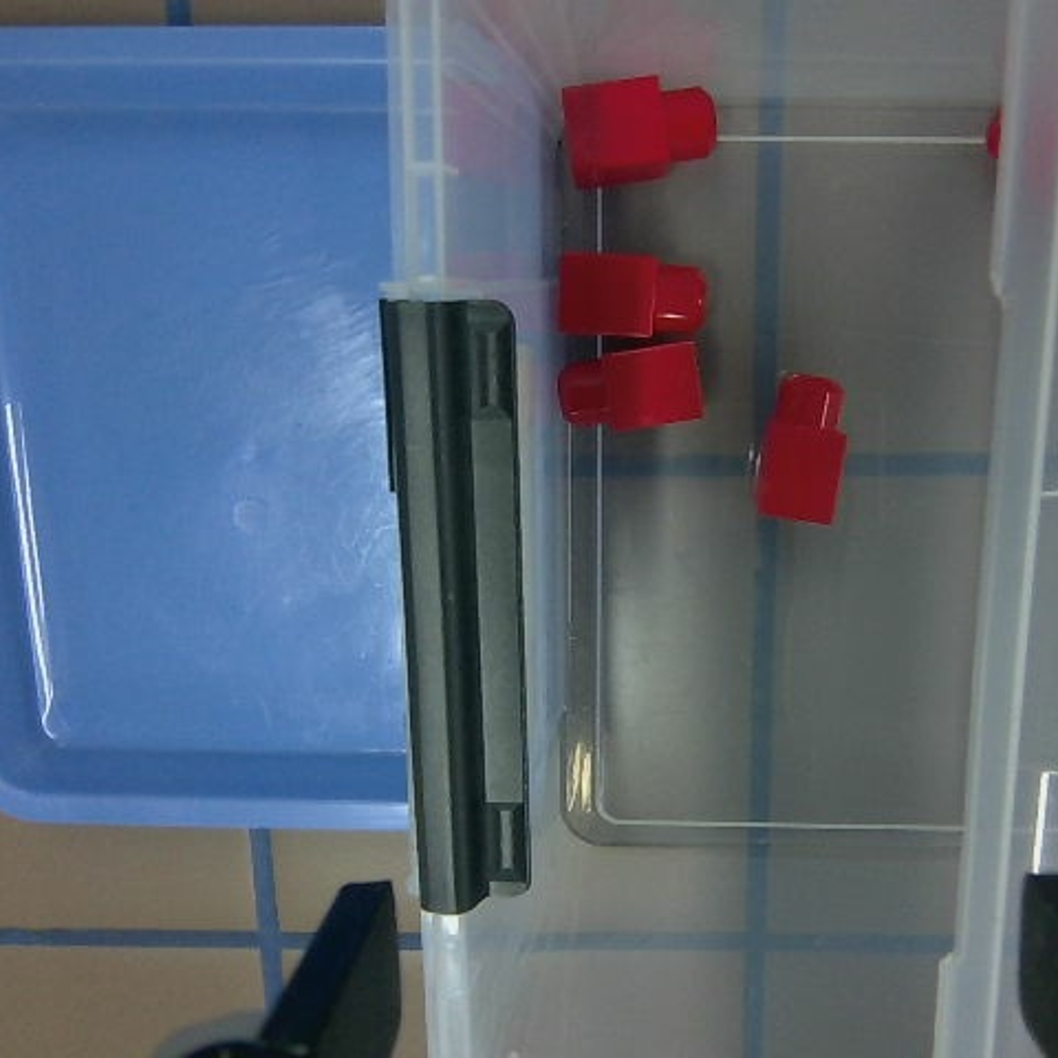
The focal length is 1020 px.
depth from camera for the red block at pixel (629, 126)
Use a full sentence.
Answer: The red block at pixel (629, 126) appears at a camera distance of 14.9 inches.
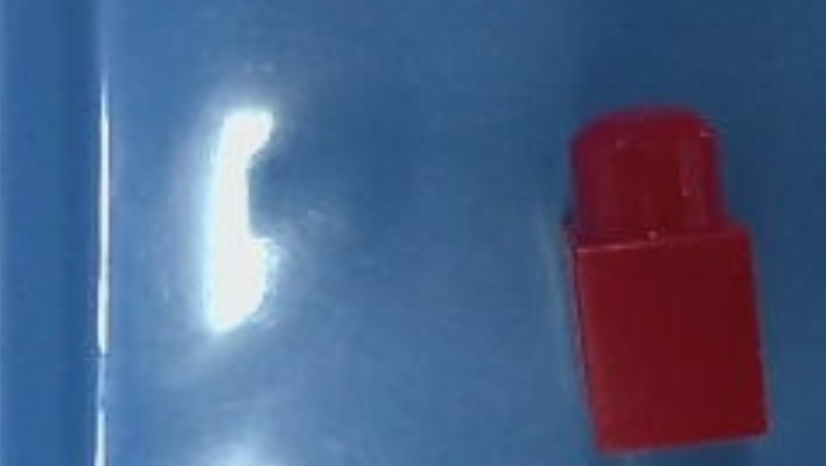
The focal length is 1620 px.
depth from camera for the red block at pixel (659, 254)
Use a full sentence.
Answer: The red block at pixel (659, 254) appears at a camera distance of 10.7 inches.
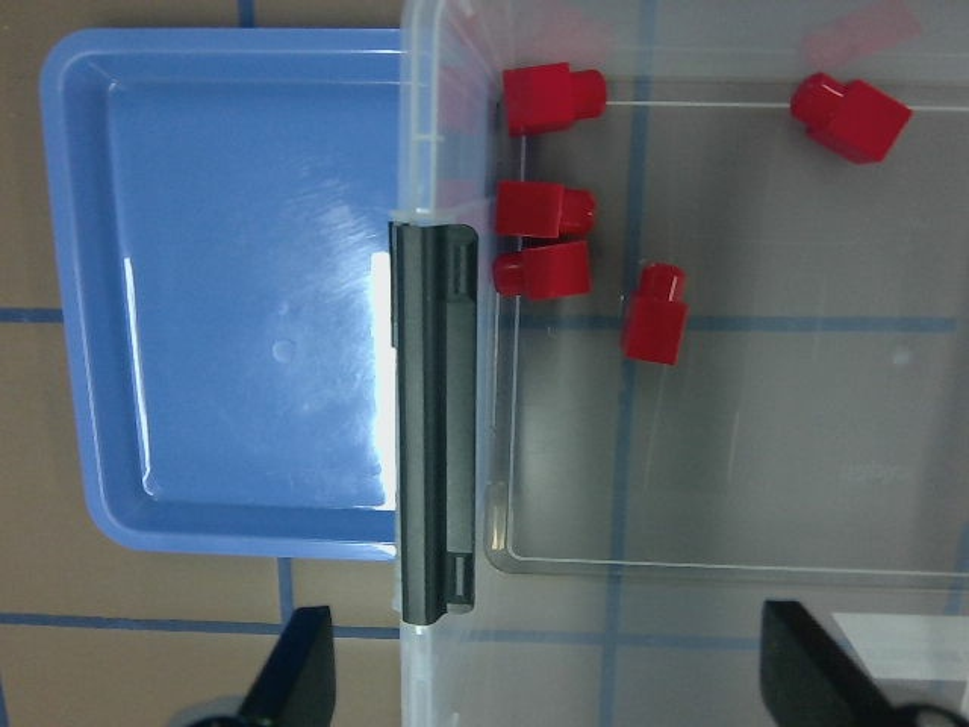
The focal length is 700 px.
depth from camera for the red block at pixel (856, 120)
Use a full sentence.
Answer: The red block at pixel (856, 120) appears at a camera distance of 15.1 inches.
